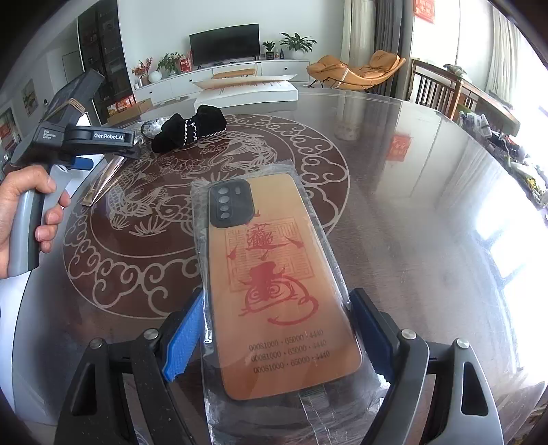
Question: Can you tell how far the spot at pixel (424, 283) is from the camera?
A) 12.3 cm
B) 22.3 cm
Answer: A

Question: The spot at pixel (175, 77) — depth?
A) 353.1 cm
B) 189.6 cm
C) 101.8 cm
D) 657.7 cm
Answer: B

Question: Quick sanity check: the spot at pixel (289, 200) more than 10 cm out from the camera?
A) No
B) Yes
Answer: B

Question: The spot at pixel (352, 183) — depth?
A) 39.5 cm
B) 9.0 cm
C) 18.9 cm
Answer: C

